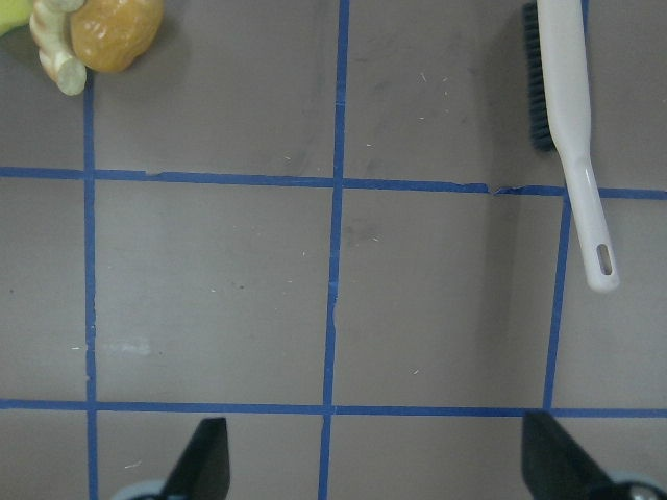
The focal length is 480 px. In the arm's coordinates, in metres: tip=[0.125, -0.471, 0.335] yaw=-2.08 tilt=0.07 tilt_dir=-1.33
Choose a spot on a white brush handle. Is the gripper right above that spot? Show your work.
White brush handle: at (561, 20)
Spot straight below the gripper: (332, 291)
Error right in the picture ≈ 0.205 m
Error up in the picture ≈ 0.243 m
Picture right, in the arm's axes = (cos(yaw), sin(yaw)) = (cos(-2.08), sin(-2.08)) = (-0.487, -0.873)
Picture up, in the arm's axes = (-sin(yaw), cos(yaw)) = (0.873, -0.487)
Move = error right × picture right + error up × picture up = 0.205 × (-0.487, -0.873) + 0.243 × (0.873, -0.487) = (0.112, -0.297) m
Goal = tip + move = (0.125, -0.471) + (0.112, -0.297) = (0.237, -0.768) m
Length of the move = √(0.112² + (-0.297)²) = 0.317 m
Lined up (within 0.02 m)? 0.317 ≥ 0.02, so no
